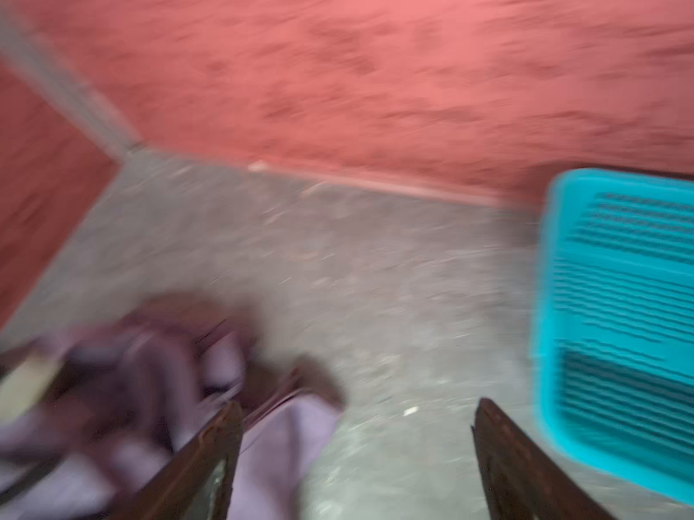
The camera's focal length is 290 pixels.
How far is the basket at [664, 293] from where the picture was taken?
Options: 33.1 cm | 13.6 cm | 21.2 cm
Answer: 33.1 cm
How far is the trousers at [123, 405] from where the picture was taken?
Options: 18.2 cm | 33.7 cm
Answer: 33.7 cm
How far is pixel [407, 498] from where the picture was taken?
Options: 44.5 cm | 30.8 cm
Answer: 30.8 cm
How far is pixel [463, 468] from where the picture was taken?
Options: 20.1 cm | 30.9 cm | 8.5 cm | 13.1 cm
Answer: 30.9 cm
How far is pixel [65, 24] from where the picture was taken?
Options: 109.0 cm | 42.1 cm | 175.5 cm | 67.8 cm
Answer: 42.1 cm
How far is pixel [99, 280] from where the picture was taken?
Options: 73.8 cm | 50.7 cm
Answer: 50.7 cm
